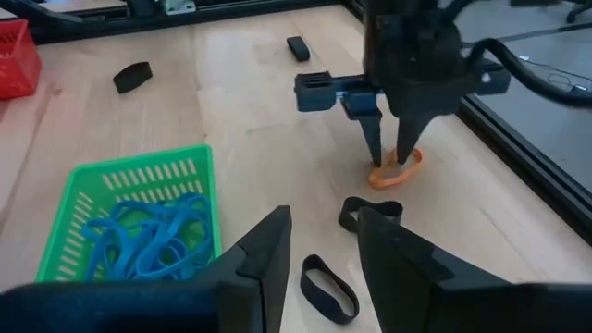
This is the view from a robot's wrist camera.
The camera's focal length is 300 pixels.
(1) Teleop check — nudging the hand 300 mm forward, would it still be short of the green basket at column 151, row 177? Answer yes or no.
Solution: no
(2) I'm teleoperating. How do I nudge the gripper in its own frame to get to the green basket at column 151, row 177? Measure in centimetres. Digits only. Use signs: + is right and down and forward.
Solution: -13.7, 4.4, 14.2
